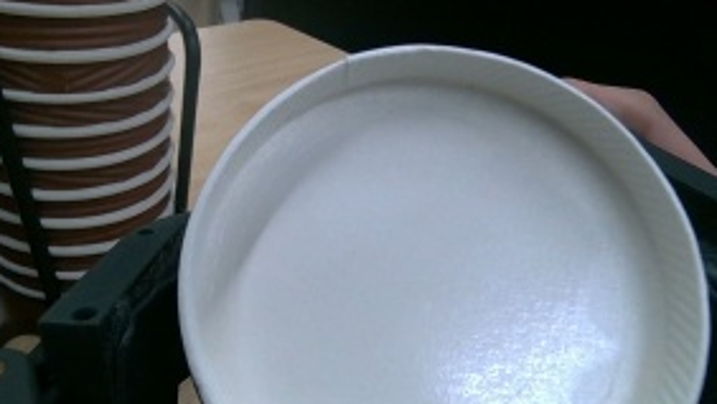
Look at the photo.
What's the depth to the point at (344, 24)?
1.406 metres

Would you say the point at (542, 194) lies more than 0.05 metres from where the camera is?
yes

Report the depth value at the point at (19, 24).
0.179 metres

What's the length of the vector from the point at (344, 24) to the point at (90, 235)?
1.266 metres

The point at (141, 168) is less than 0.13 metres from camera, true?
no

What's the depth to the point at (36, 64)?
0.187 metres

